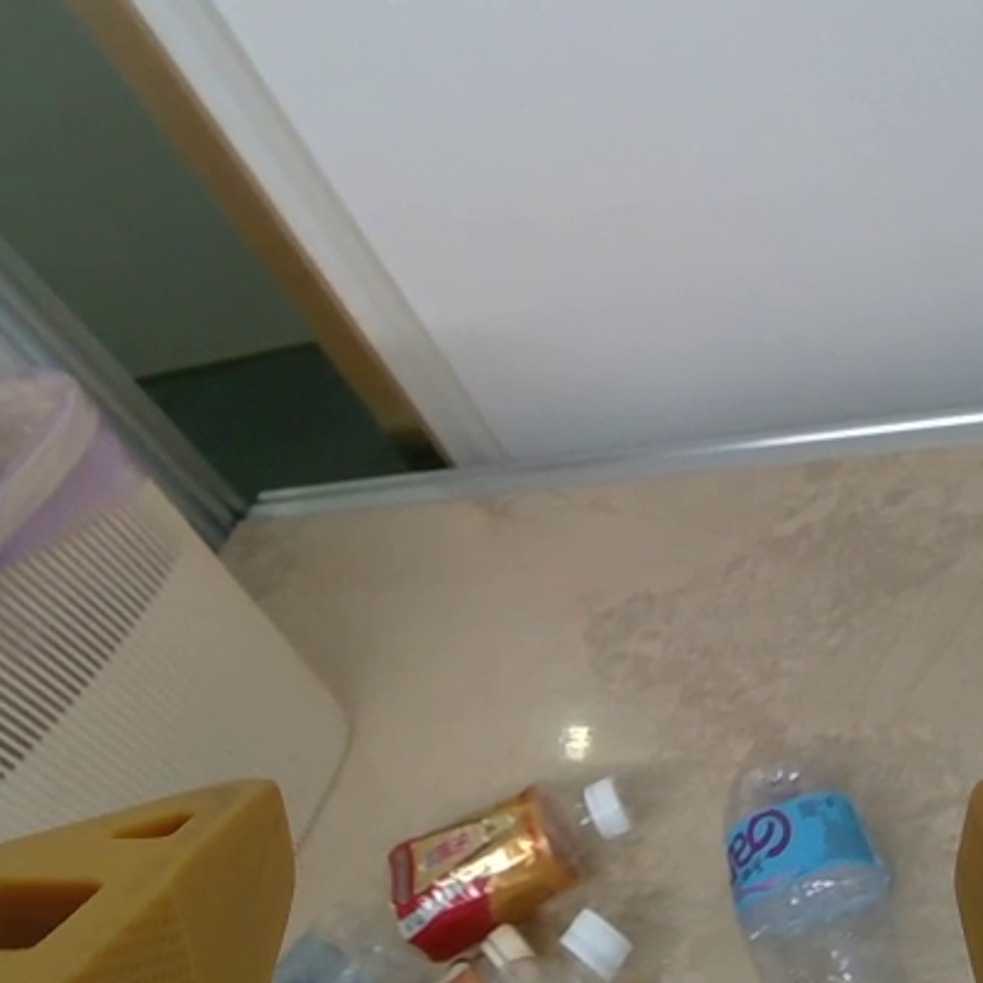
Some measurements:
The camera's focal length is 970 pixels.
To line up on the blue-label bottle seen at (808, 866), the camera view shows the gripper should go down.
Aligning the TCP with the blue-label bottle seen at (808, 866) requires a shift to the right.
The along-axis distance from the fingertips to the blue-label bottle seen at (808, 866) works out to 241 millimetres.
